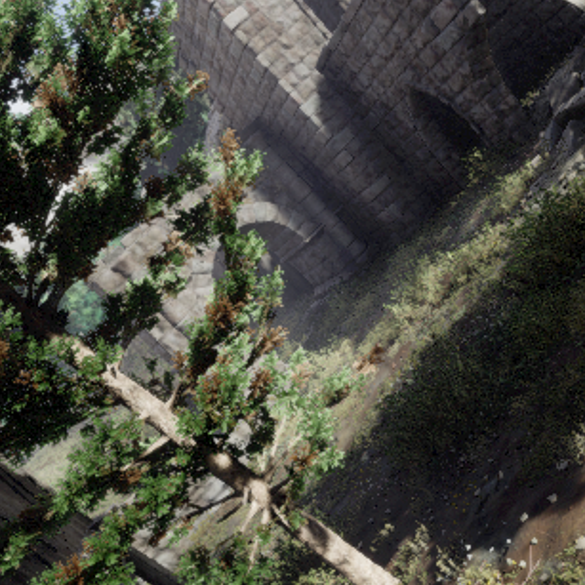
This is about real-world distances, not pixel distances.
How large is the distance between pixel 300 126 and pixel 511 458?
1397 cm

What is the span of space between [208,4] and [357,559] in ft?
50.3

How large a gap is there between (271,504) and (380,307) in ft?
33.0

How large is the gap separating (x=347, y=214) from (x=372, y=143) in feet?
9.80

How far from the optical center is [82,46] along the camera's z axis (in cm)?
503

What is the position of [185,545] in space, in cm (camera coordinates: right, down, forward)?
(-290, 700, 1622)

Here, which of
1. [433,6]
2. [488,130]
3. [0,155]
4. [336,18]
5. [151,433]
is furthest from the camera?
[151,433]

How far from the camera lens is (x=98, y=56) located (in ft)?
16.9

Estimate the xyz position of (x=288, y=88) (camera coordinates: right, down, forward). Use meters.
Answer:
(-0.02, -5.46, 17.63)

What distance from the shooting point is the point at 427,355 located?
35.7 ft

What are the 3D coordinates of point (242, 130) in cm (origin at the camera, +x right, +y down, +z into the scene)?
(-146, -492, 2001)

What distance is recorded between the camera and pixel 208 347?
6.00 m

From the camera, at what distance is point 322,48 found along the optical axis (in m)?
17.0

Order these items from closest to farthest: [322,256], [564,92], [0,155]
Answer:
[0,155]
[564,92]
[322,256]

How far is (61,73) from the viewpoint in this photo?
5.71 metres

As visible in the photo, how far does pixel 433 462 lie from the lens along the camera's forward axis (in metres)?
7.97

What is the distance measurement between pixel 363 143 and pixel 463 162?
3081 mm

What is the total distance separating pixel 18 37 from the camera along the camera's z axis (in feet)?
18.8

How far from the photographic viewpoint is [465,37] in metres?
12.9

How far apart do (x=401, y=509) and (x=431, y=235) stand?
9388 millimetres

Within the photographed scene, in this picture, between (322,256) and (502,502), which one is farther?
(322,256)

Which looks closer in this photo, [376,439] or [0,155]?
[0,155]

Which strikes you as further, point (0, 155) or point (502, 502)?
point (502, 502)
